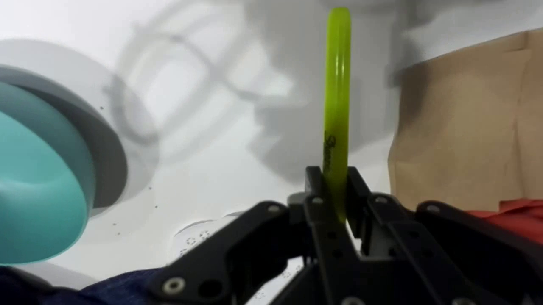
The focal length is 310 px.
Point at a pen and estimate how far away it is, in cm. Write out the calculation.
Position in the image: (337, 85)
Edges: (324, 114), (348, 115)
Size in the image = √((348 − 324)² + (115 − 114)²) = 24 px
Actual size ≈ 1.1 cm
Depth = focal length × actual size ÷ size in the image = 310 × 1.1 ÷ 24 = 14.2 cm
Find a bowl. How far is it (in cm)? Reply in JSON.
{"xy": [38, 182], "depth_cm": 30.7}
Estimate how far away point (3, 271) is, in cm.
37.4
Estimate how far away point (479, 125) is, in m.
0.317
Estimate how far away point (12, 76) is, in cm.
25.0
